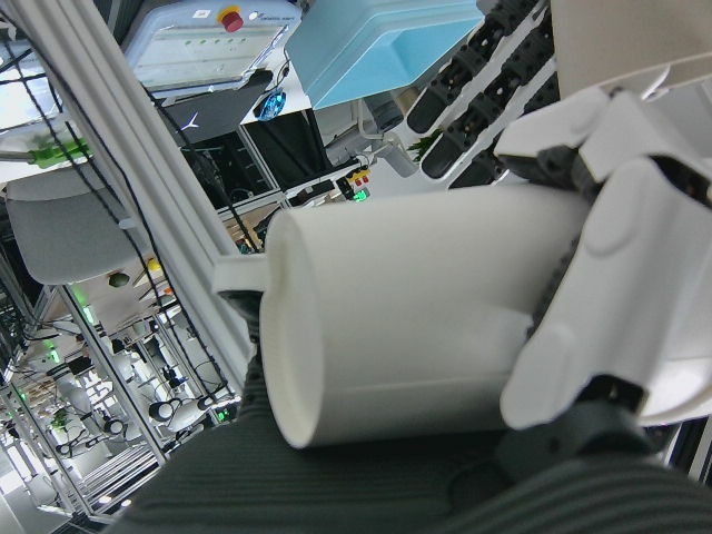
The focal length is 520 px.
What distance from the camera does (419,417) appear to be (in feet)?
0.350

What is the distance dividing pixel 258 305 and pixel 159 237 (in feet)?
1.276

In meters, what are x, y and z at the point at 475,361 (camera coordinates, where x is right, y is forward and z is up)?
(0.024, 0.107, -0.019)

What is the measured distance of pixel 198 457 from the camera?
0.338ft

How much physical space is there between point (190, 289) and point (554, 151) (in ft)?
1.414

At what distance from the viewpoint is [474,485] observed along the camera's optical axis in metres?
0.092

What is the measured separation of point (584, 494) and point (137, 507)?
0.075m

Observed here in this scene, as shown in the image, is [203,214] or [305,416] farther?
[203,214]

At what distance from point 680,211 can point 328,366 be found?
0.068 meters

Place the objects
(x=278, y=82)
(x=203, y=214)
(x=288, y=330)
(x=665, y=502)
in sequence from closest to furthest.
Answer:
(x=665, y=502) < (x=288, y=330) < (x=203, y=214) < (x=278, y=82)

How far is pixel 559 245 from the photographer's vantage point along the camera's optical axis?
0.113 m

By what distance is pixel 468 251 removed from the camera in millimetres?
110

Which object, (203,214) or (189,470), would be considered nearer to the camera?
(189,470)

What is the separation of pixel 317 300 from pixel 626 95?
0.073 m

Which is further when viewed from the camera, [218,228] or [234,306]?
[218,228]

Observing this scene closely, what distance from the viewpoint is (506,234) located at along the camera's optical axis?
11.3 centimetres

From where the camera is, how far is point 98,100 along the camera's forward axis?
483 millimetres

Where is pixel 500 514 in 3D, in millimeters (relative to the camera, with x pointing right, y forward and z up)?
(21, 76, -36)

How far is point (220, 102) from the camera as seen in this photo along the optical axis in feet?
3.523

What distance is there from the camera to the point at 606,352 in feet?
0.279

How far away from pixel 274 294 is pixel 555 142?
0.239 ft

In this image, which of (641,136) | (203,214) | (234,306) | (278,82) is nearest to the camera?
(641,136)

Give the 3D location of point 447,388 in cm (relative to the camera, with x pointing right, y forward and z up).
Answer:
(1.8, 10.5, -2.4)
